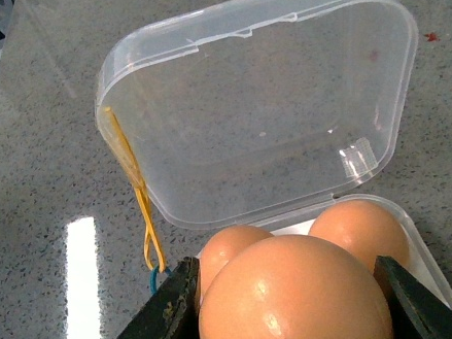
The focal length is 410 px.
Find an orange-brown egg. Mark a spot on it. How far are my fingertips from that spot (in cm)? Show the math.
Where the fingertips would meet: pixel (277, 271), depth ≈ 10.0 cm
Orange-brown egg: pixel (296, 328), depth ≈ 6.9 cm
Ahead = object depth − fingertip depth = 6.9 − 10.0 = -3.1 cm
Right of the fingertips ≈ 0.1 cm
Down from the fingertips ≈ 0.3 cm
Total distance = √(ahead² + right² + down²) = √((-3.1)² + 0.1² + 0.3²) = 3.1 cm
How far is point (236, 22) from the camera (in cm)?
11.3
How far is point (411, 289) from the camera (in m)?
0.085
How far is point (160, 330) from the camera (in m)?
0.072
